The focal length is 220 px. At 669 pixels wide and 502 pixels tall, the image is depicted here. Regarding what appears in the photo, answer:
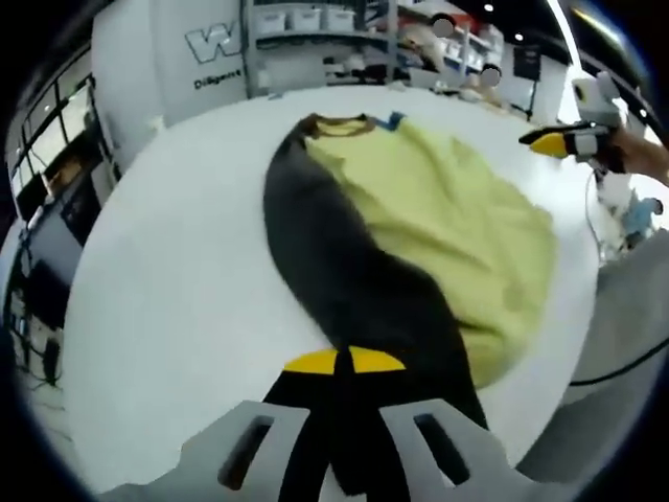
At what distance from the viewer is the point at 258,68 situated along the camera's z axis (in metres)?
1.359

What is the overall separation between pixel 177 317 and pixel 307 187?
160mm

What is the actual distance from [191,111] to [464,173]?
2.752 meters

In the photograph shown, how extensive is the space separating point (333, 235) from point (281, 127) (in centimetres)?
36.3

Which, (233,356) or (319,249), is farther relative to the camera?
(319,249)

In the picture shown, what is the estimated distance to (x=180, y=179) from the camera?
279 millimetres

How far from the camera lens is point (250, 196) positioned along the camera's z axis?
0.234 metres

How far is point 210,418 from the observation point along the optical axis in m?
0.091

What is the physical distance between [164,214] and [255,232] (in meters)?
0.153

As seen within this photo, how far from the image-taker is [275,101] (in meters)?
0.628

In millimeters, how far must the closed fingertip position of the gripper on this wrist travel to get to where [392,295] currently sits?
44

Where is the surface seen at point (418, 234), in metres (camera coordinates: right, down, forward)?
(0.061, -0.013, 0.166)

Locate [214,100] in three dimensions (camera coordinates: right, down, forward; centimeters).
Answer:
(-140.5, -169.3, 178.3)

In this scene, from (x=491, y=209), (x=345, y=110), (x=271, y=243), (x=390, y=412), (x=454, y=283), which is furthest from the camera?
(x=345, y=110)

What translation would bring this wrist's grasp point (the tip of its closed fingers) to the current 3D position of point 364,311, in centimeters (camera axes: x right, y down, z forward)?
(1.7, -1.4, 0.7)

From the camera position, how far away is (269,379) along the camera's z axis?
0.114 meters

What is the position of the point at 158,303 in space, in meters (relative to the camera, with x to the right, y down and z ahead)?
(-0.156, 0.045, 0.141)

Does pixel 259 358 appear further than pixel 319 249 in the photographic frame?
No

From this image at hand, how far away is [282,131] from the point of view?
38.3 centimetres

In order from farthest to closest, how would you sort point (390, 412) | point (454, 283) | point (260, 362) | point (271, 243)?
point (271, 243) → point (454, 283) → point (260, 362) → point (390, 412)

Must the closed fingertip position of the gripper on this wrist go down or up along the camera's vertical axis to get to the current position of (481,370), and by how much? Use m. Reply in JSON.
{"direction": "down", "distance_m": 0.024}

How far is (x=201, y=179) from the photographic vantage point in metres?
0.270

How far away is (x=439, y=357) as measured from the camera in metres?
0.104

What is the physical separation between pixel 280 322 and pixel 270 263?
0.052 m

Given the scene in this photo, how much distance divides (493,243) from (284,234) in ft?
0.625

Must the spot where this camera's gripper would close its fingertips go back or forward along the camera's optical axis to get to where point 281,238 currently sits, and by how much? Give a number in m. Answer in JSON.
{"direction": "forward", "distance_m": 0.051}
